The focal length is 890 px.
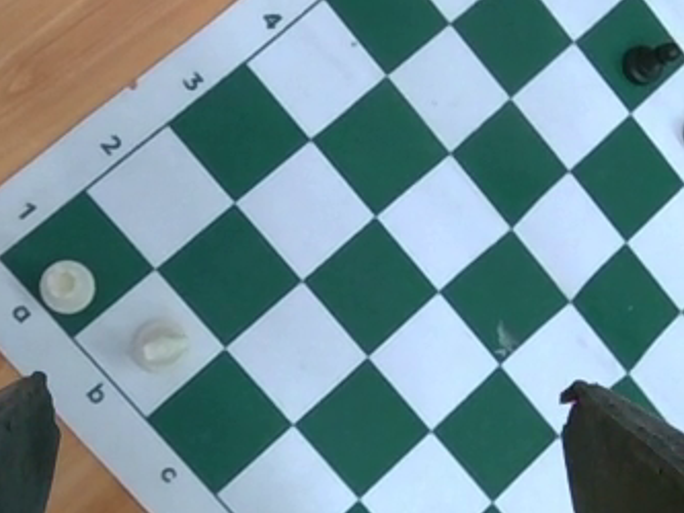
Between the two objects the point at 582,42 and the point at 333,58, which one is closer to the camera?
the point at 333,58

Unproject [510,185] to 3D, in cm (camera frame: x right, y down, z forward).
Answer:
(6.5, -2.7, 34.7)

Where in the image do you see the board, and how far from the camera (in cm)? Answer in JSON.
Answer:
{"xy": [461, 206], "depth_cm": 34.1}

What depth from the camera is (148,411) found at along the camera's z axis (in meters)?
0.306

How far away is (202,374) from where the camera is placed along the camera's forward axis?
12.27 inches

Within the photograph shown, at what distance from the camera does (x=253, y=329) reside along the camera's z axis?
1.041 feet

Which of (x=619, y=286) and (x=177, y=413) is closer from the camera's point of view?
(x=177, y=413)

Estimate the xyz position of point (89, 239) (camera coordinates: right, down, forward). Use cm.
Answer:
(-8.8, -0.6, 30.6)

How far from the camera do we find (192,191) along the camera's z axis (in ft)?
1.039

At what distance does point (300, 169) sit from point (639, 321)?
0.148 metres

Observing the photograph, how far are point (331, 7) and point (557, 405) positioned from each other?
174 millimetres

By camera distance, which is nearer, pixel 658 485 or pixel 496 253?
pixel 658 485

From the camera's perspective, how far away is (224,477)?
1.017 ft

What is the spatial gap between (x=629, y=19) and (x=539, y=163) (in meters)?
0.074

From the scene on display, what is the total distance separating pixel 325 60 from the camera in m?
0.333

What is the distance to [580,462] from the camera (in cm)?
14.1

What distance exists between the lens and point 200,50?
32.2cm

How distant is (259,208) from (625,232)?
5.81 inches
